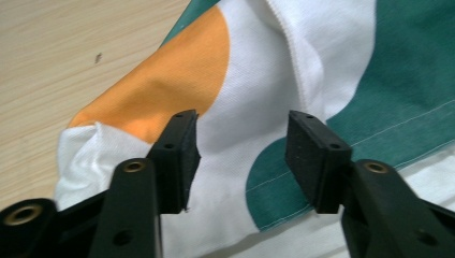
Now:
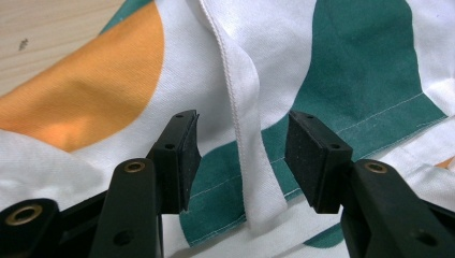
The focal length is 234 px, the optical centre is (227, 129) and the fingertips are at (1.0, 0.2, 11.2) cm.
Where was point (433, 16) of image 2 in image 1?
out of view
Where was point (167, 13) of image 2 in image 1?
[231, 14]
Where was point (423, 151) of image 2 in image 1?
out of view
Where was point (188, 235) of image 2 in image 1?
[257, 221]
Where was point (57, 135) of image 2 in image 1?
[139, 129]
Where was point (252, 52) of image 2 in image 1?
[313, 43]
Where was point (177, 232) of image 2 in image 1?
[247, 218]
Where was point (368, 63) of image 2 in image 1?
[438, 47]
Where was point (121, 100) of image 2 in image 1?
[192, 96]
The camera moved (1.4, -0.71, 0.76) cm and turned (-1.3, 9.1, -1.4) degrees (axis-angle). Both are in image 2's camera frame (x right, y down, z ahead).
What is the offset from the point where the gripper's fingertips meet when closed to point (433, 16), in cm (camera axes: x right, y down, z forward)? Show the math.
In image 1: out of view, so can't triangulate
Depth ≈ 17.6 cm
Right of the camera = (x − centre x) × depth ÷ focal length = (433 − 227) × 17.6 ÷ 234 = 15.5 cm
Down from the camera = (y − centre y) × depth ÷ focal length = (16 − 129) × 17.6 ÷ 234 = -8.5 cm
From the fingertips = (right, down, depth) − fingertips = (15.5, -8.5, 17.6) − (1.0, 0.2, 11.2) = (14.5, -8.7, 6.4) cm
Between the fingers? no
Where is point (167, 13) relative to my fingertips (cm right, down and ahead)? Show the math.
In image 1: (231, 14)
Lens distortion: small
With the camera's turn undone = (231, 14) rotated by (1.3, -9.1, 1.4) degrees = (196, 6)
Parallax in x = 196 − 167 = 29 px
Pixels from centre = 196 − 227 = -31 px
Depth = (focal length × move right − pixels from centre × move ahead) ÷ parallax = (234 × 1.4 − (-31) × 0.76) ÷ 29 = (327.6 − (-23.56)) ÷ 29 = 351.16 ÷ 29 = 12.1 cm
Right of the camera = (x − centre x) × depth ÷ focal length = (167 − 227) × 12.1 ÷ 234 = -3.1 cm
Down from the camera = (y − centre y) × depth ÷ focal length = (13 − 129) × 12.1 ÷ 234 = -6.0 cm
From the fingertips = (right, down, depth) − fingertips = (-3.1, -6.0, 12.1) − (1.0, 0.2, 11.2) = (-4.1, -6.2, 0.9) cm
Between the fingers? no
